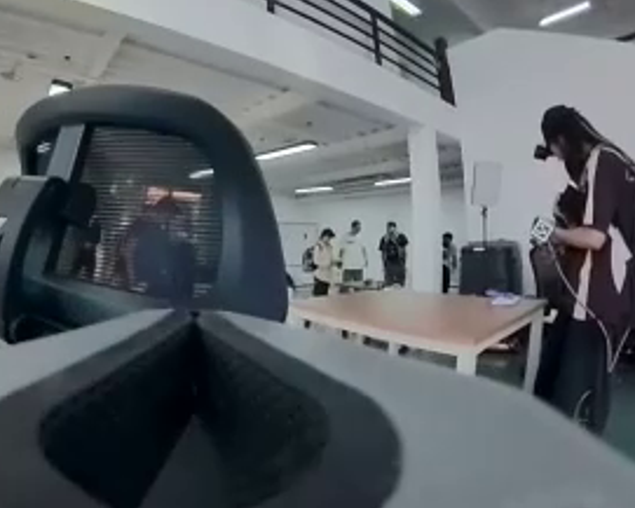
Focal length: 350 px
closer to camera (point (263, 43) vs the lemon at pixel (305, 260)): not found
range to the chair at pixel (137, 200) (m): 0.24
